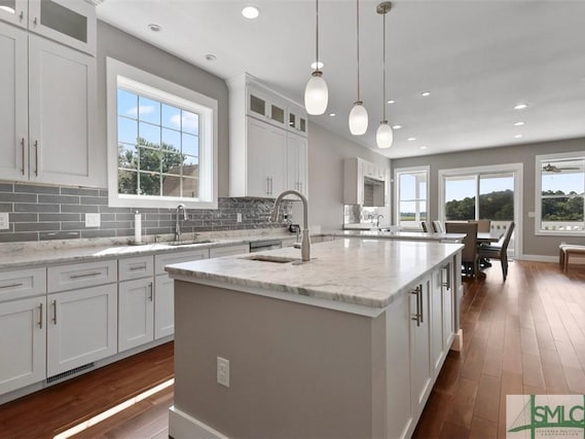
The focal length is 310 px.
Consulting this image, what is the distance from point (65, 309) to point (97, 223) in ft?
2.74

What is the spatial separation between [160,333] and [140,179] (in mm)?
1481

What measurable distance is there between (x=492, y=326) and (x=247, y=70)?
12.3 ft

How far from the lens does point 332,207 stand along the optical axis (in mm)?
6221

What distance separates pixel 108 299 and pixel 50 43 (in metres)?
1.81

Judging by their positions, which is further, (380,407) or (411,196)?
(411,196)

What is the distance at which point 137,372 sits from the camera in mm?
2199

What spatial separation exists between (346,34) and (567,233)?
7.23 metres

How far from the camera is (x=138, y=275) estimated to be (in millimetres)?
2405

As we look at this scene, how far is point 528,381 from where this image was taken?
214 centimetres

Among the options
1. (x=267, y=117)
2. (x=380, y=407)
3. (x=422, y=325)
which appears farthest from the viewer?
(x=267, y=117)

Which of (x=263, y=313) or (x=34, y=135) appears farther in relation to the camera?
(x=34, y=135)

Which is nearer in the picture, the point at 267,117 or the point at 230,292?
the point at 230,292

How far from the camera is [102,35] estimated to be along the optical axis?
2.63m

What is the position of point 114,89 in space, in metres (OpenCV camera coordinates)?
(-1.56, -1.13, 2.70)

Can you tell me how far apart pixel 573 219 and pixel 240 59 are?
7.91 meters

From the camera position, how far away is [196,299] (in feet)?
4.97

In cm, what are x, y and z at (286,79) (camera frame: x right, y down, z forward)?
(-8, -170, 383)

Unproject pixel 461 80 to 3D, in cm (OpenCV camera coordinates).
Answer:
(206, -170, 393)

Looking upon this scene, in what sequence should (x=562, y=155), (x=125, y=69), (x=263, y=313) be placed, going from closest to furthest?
(x=263, y=313) → (x=125, y=69) → (x=562, y=155)

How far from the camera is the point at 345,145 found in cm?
673

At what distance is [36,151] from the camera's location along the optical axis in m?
2.03

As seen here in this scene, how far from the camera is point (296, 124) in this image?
468 centimetres
